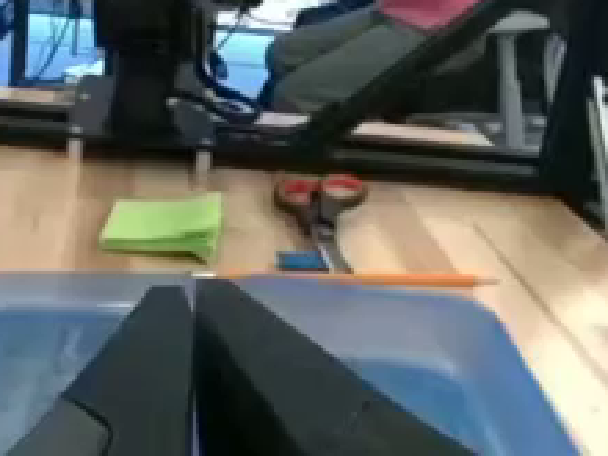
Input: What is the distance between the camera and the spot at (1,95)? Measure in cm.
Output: Roughly 80.8 cm.
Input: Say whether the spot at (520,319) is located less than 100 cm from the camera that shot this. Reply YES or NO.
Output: YES.
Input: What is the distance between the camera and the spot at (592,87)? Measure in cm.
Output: Roughly 78.6 cm.
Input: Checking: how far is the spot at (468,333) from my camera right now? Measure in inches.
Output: Roughly 19.3 in.
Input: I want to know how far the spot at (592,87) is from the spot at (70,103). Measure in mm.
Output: Roughly 434 mm.
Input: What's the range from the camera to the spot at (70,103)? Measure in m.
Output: Roughly 0.772 m.
